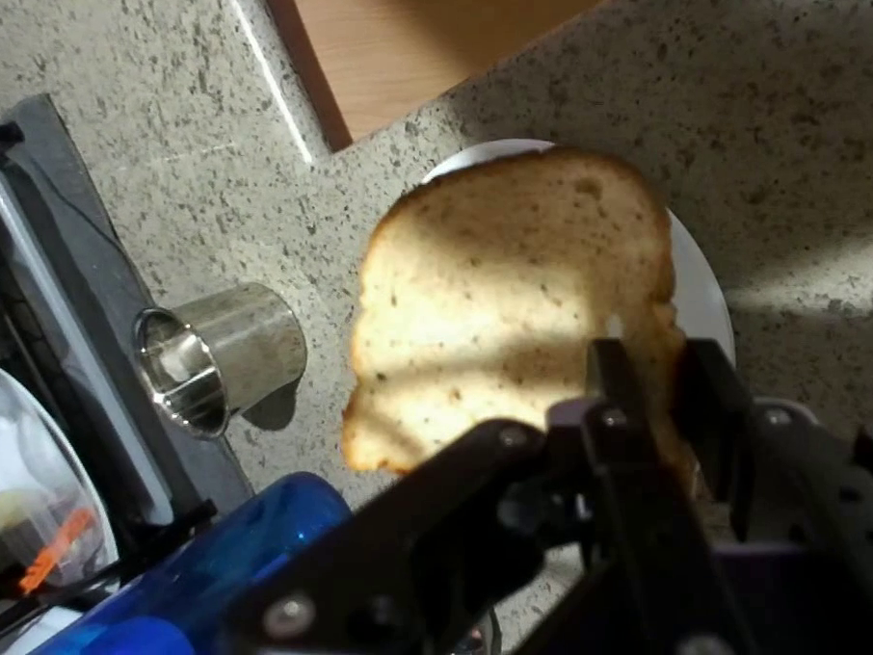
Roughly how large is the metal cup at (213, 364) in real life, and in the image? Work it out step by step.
True span ≈ 11.7 cm
Edges: (142, 382), (304, 342)
Span in pixels = sqrt((304 - 142)^2 + (382 - 342)^2) = 167 px
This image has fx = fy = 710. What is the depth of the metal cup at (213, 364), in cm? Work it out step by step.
Depth = focal length * true span / span in pixels = 710 * 11.7 / 167 = 49.7 cm
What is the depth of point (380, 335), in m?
0.19
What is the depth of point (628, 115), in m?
0.35
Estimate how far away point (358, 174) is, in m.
0.45
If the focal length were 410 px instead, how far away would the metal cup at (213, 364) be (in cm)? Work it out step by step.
Depth = focal length * true span / span in pixels = 410 * 11.7 / 167 = 28.7 cm
